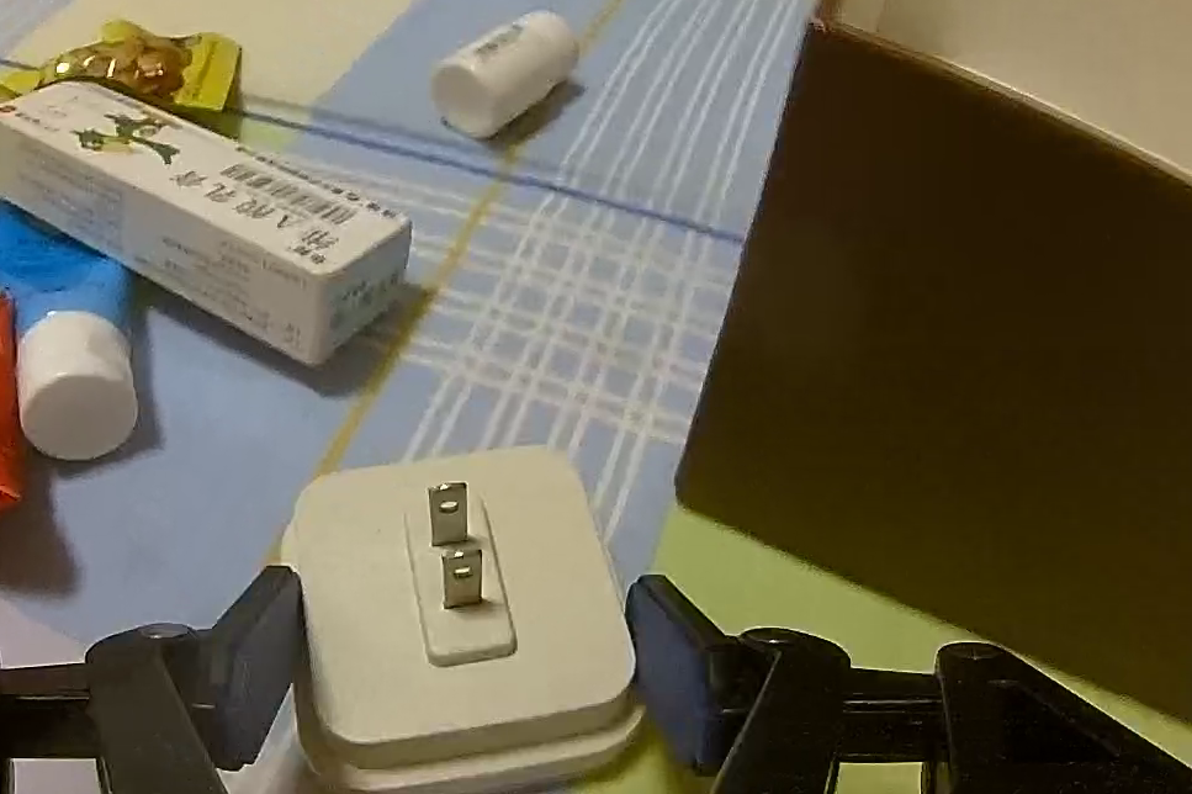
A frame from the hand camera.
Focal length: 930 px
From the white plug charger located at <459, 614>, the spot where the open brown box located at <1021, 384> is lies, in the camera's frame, 9 cm right, 3 cm up and 0 cm back.
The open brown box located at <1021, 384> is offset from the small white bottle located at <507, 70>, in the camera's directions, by 8 cm right, 9 cm down and 14 cm back.
